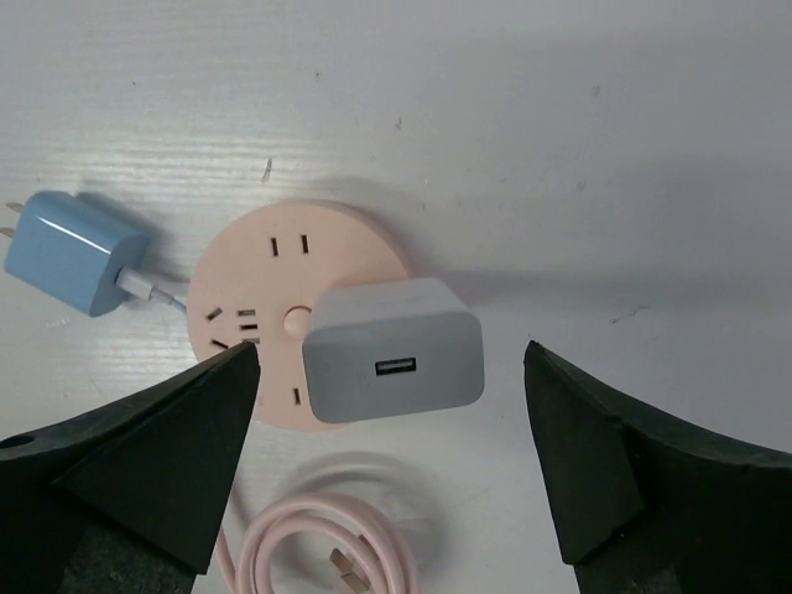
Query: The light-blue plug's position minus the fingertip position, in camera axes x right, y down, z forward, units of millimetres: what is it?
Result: (-136, -36, 56)
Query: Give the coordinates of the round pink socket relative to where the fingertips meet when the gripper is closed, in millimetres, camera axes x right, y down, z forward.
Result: (-53, -30, 54)
